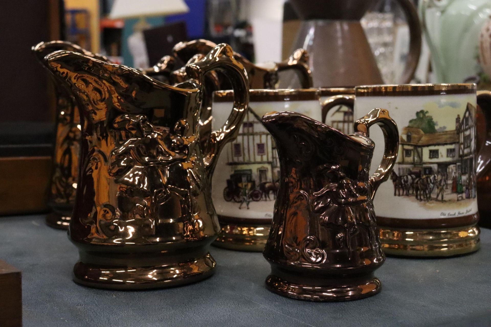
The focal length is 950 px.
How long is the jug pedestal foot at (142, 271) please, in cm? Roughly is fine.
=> 9 cm.
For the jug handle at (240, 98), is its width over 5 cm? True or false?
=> False.
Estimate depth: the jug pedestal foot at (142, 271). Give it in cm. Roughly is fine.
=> 58 cm.
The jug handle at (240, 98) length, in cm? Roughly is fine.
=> 9 cm.
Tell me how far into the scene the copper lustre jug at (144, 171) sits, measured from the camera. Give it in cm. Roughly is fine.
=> 57 cm.
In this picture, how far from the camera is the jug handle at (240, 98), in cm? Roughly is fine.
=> 62 cm.
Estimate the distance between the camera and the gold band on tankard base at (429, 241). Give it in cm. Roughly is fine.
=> 64 cm.
